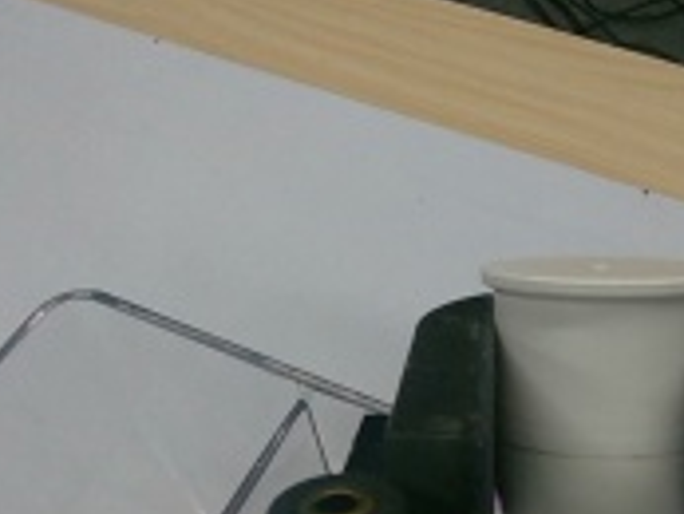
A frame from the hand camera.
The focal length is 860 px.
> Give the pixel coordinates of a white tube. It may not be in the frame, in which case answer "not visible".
(598, 500)
